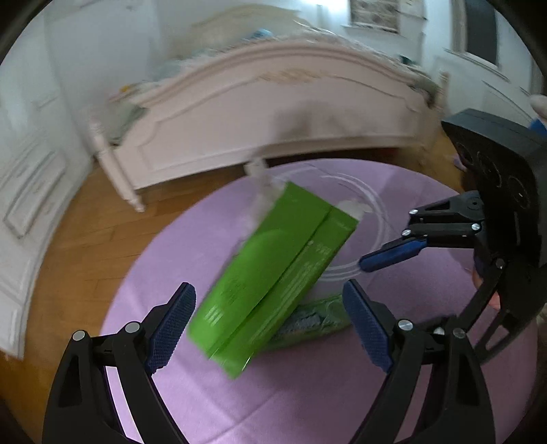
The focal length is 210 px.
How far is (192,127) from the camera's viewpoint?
0.832 m

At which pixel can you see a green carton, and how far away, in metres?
[273, 273], 0.127 metres

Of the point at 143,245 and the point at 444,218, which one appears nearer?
the point at 444,218

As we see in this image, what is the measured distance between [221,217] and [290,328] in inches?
5.07

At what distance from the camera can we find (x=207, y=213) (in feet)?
0.708

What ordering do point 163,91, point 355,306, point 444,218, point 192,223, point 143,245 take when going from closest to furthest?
point 355,306, point 444,218, point 192,223, point 163,91, point 143,245

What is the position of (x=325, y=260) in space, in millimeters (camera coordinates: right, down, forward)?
(33, 19, 120)

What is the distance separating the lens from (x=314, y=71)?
71.9cm

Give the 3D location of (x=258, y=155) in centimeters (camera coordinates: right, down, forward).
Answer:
(-5.5, -36.4, 101.9)

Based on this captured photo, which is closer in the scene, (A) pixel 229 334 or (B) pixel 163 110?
(A) pixel 229 334

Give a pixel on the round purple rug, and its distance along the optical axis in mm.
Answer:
[307, 402], 105 mm

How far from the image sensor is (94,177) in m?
1.561

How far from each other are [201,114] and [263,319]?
0.921 m

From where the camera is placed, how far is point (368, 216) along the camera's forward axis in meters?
0.201

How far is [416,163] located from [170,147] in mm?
1472

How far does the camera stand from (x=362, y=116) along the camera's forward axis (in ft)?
2.899

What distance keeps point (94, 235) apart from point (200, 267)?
1.364m

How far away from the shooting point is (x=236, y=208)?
0.213 meters

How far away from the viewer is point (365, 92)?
2.581 ft
